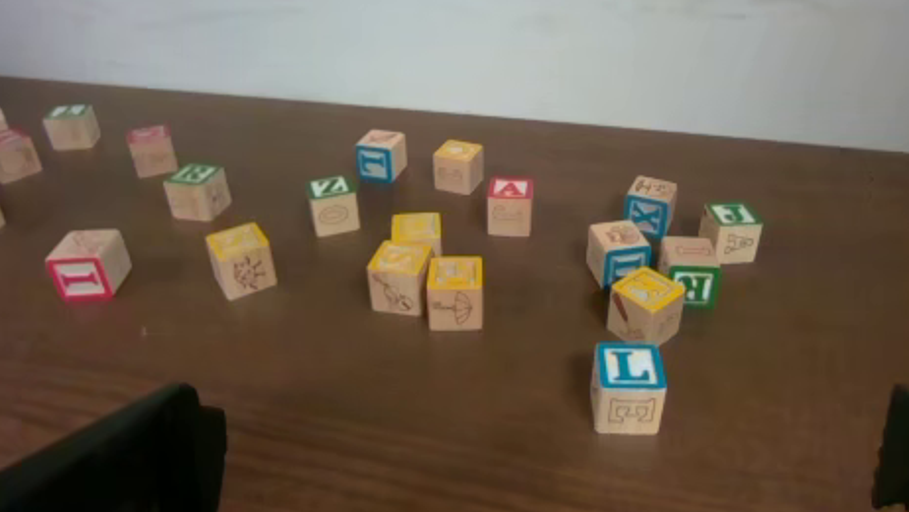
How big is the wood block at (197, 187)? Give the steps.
True size ≈ 4.0 cm
Opposite edges: (197, 164), (197, 219)
Apparent size = 219 - 164 = 55 px
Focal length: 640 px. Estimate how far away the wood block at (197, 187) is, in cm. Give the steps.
Depth = focal length · true size / apparent size = 640 · 4.0 / 55 = 46.5 cm
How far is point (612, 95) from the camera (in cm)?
61.4
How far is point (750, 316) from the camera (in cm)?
38.5
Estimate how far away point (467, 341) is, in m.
0.36
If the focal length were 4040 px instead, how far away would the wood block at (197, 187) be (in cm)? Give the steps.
Depth = focal length · true size / apparent size = 4040 · 4.0 / 55 = 293.8 cm
